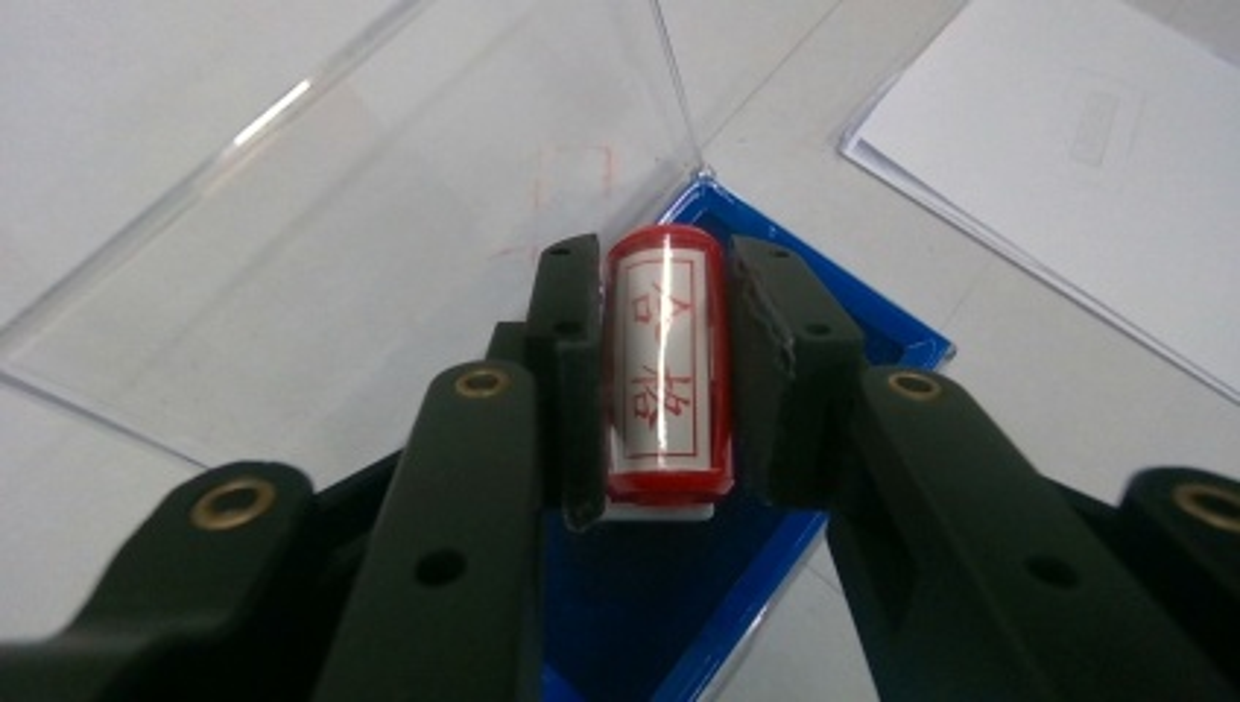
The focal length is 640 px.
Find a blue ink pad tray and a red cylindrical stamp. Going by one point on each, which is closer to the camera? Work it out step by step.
Blue ink pad tray: at (659, 615), depth ≈ 14.7 cm
Red cylindrical stamp: at (665, 364), depth ≈ 10.4 cm
Depths: 10.4 < 14.7
Closer to the camera: red cylindrical stamp
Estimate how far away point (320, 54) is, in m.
0.220
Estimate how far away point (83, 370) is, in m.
0.185
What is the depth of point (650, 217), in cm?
19.6
